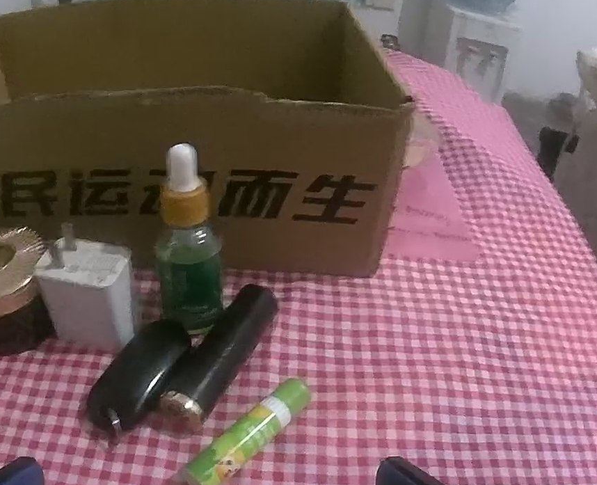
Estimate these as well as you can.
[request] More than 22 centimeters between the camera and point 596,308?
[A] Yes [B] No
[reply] [A] Yes
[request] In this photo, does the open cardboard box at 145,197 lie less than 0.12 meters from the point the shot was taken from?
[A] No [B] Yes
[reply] [A] No
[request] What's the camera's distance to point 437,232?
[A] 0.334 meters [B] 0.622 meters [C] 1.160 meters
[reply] [A] 0.334 meters
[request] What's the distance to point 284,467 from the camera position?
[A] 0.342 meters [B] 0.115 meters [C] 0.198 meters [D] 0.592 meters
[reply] [C] 0.198 meters
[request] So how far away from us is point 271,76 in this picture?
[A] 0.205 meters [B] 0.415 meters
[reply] [B] 0.415 meters
